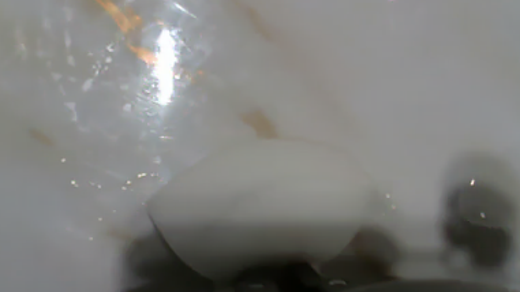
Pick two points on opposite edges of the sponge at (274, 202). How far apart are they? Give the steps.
Actual span ~ 7.7 cm
Endpoints: (156, 228), (372, 182)
Span in pixels = sqrt((372 - 156)**2 + (228 - 182)**2) = 221 px
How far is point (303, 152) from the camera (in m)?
0.213
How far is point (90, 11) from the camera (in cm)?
21.7
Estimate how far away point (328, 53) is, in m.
0.219
